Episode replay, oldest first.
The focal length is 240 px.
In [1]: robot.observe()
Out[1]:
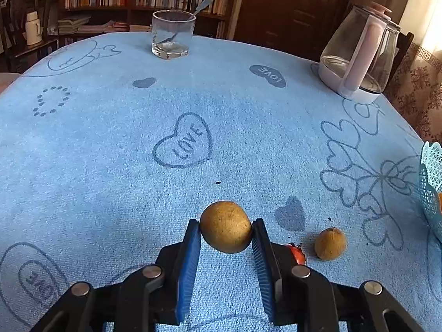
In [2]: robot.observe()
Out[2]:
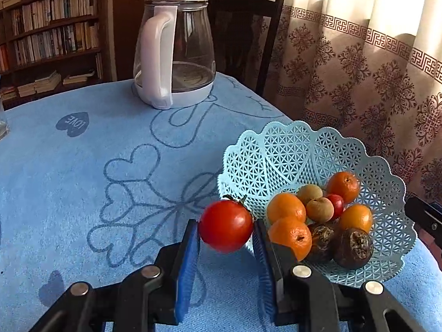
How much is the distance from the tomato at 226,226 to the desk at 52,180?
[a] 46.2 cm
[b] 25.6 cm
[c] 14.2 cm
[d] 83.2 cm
b
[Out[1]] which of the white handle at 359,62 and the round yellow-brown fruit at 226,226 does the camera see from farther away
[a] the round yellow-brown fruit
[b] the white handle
b
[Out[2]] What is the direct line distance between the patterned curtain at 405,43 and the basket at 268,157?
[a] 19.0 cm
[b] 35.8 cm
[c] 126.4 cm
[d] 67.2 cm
d
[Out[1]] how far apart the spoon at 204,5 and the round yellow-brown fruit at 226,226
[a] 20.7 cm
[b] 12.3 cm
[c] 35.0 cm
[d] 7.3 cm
c
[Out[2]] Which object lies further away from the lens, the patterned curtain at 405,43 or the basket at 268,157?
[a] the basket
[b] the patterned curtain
b
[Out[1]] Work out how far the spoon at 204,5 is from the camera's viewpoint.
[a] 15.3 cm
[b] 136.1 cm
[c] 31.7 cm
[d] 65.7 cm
c
